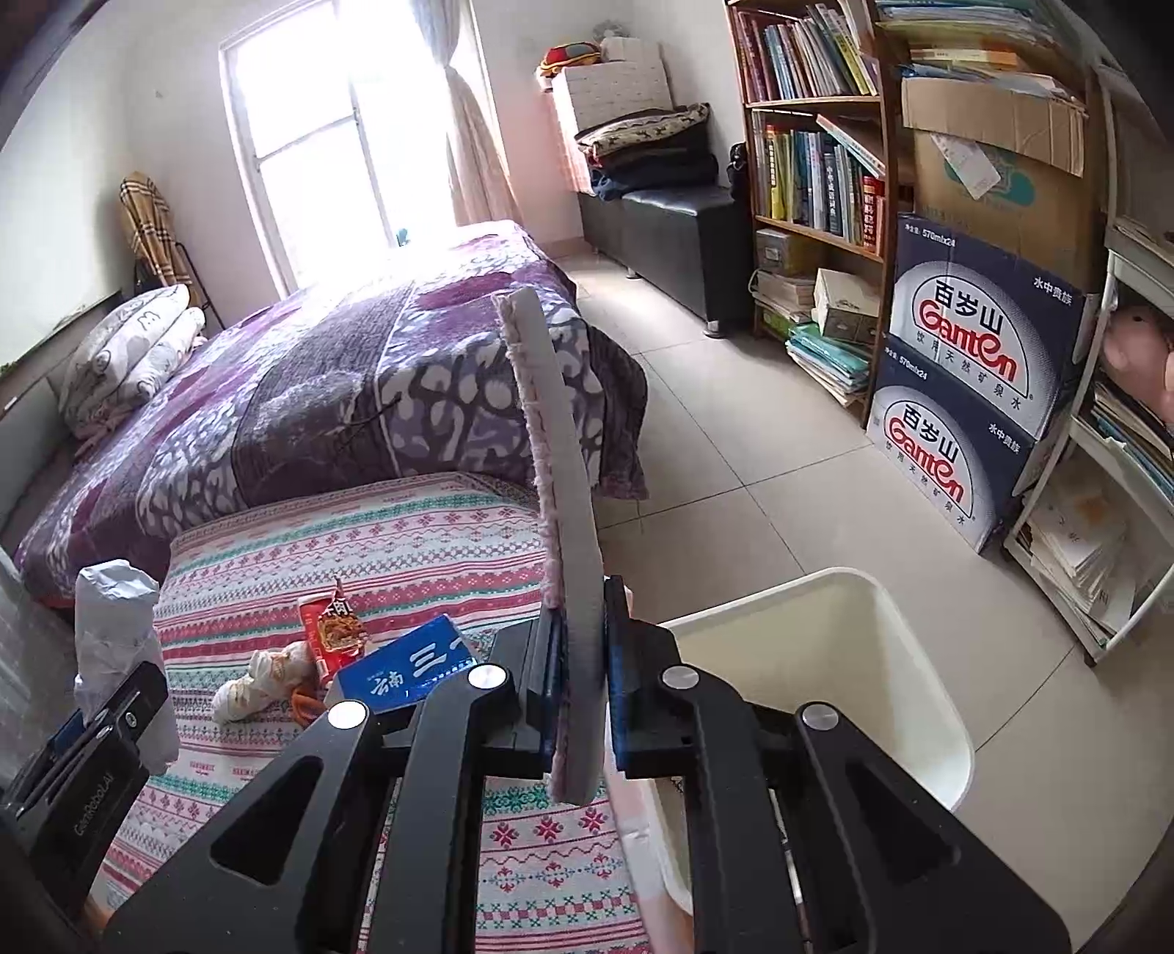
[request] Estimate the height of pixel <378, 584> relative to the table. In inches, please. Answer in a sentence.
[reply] It's 0.0in up.
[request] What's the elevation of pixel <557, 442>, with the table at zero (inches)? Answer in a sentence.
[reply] It's 9.2in up.
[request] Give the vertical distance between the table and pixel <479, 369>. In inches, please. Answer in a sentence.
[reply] It's 2.6in up.
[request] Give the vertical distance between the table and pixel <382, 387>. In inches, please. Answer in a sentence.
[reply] It's 2.9in up.
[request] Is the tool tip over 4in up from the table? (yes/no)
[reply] yes
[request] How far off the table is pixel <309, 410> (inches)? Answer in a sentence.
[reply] Its height is 2.9in.
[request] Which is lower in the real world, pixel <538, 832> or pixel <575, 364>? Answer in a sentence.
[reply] Pixel <538, 832> is lower.
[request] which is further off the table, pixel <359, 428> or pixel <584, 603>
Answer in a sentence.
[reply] Pixel <584, 603> is higher.
